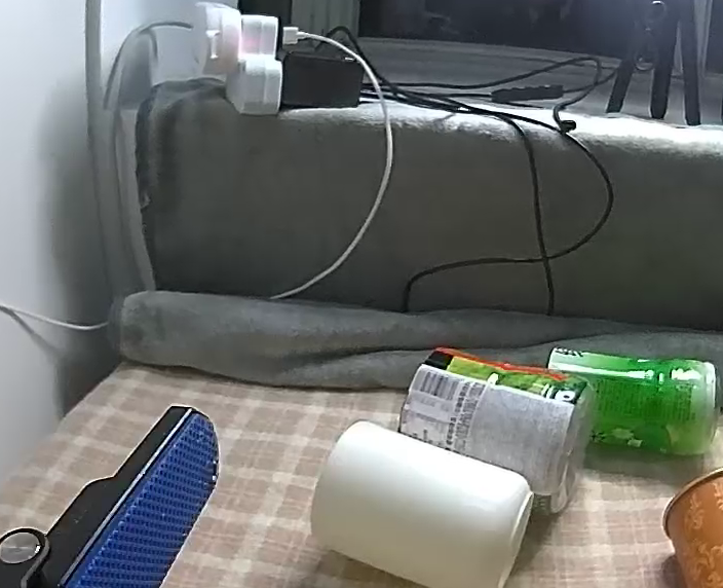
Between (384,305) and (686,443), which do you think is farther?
(384,305)

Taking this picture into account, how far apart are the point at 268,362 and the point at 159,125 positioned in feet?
0.654

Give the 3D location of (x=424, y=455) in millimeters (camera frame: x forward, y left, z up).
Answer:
(297, -28, -78)

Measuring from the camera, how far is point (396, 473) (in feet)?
0.948

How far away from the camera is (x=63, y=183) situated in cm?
46.9

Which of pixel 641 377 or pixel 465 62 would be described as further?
pixel 465 62

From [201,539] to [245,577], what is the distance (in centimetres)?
3.9

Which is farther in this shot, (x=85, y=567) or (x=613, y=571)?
(x=613, y=571)

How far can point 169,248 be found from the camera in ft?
1.674

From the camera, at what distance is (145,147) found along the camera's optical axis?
0.471 m

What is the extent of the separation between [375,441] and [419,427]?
4.5cm

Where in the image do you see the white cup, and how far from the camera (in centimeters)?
(420, 508), 27.7 centimeters

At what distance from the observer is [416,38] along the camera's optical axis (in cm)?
114.9

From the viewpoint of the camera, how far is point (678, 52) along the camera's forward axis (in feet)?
1.565

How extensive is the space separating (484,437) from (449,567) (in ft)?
0.255

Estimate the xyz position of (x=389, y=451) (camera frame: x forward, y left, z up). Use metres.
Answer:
(0.298, -0.012, -0.076)

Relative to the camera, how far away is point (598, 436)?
384 millimetres

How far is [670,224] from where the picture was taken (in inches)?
16.31
